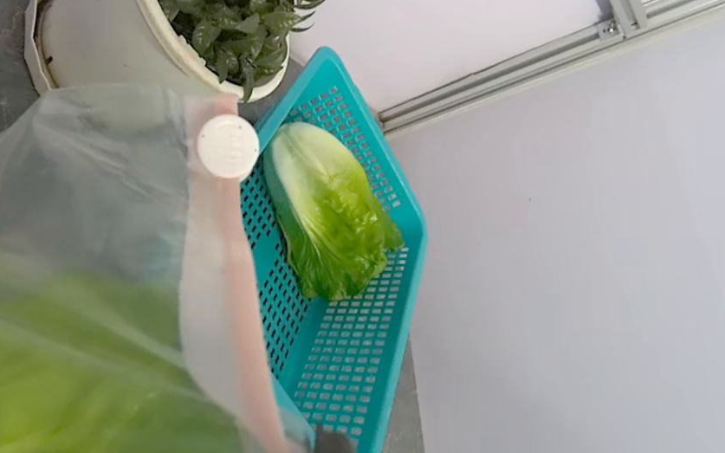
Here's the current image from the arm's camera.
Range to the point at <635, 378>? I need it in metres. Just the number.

0.788

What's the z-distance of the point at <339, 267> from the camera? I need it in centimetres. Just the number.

61.8

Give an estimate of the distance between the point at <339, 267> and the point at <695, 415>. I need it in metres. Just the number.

0.452

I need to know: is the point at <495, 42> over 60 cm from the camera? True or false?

True

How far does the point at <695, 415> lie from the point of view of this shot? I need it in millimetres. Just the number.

754

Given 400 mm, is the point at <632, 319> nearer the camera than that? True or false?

False

